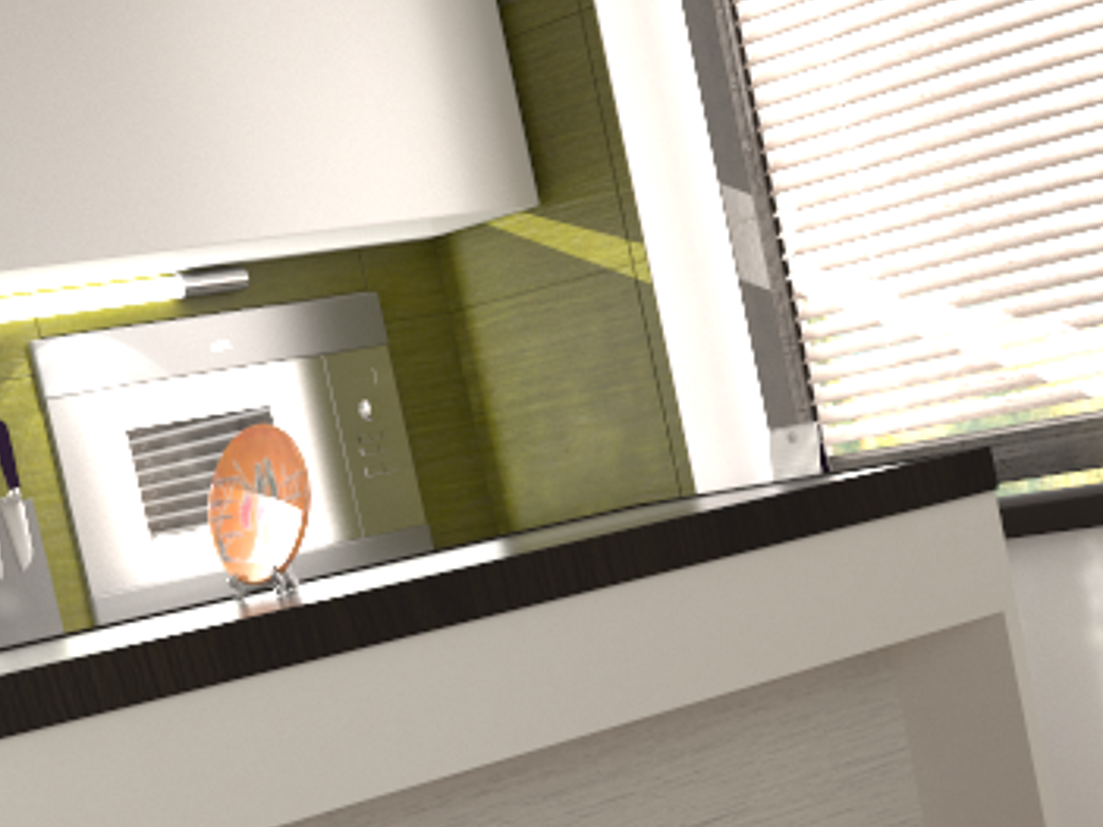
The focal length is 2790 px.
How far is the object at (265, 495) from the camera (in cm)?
317.1
